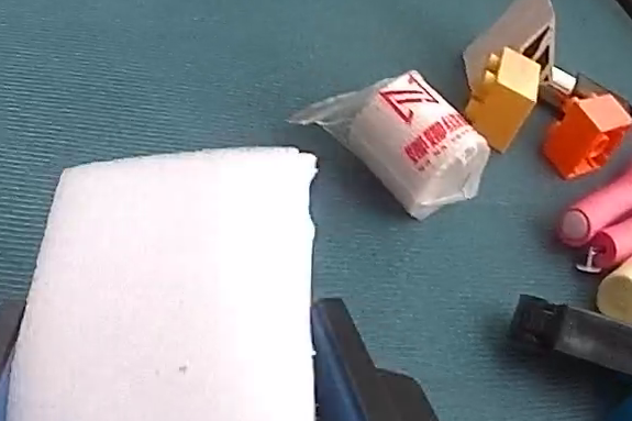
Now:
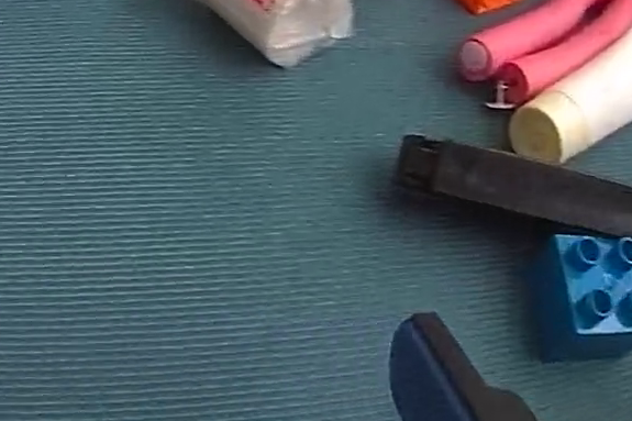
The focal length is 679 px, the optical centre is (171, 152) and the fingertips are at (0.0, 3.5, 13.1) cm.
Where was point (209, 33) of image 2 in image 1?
[350, 178]
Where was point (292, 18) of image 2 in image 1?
[442, 179]
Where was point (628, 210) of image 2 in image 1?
out of view
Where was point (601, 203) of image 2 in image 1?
out of view
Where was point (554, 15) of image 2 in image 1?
[631, 187]
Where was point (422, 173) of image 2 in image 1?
[541, 331]
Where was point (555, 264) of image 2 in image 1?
out of view
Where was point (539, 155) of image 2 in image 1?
[626, 318]
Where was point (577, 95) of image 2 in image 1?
out of view
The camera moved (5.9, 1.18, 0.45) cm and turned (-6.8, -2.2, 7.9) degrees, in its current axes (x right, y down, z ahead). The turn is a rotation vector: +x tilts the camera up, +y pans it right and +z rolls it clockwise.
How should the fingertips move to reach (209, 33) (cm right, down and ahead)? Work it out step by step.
Same point in image 1: (350, 178)
Lens distortion: small
With the camera's turn undone = (350, 178) rotated by (6.8, 2.2, -7.9) degrees = (375, 70)
Disparity in x = 375 - 209 = 166 px
Pixels from centre = 375 - 171 = 204 px
Depth = (focal length × move right - pixels from centre × move ahead) / disparity = (679 × 5.9 - 204 × 0.45) / 166 = (4006.1 - 91.8) / 166 = 3914.3 / 166 = 23.6 cm
Right of the camera = (x - centre x) × depth / focal length = (209 - 171) × 23.6 / 679 = 1.3 cm
Down from the camera = (y - centre y) × depth / focal length = (33 - 152) × 23.6 / 679 = -4.1 cm
Offset = (right, down, depth) - fingertips = (1.3, -4.1, 23.6) - (0.0, 3.5, 13.1) = (1.3, -7.6, 10.5) cm
Between the fingers? no
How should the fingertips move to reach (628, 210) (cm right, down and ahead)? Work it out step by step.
Same point in image 1: out of view, so can't triangulate
Estimated depth ≈ 16.5 cm
Right of the camera ≈ 13.3 cm
Down from the camera ≈ 1.7 cm
Offset = (right, down, depth) - fingertips = (13.3, 1.7, 16.5) - (0.0, 3.5, 13.1) = (13.3, -1.8, 3.4) cm
Between the fingers? no
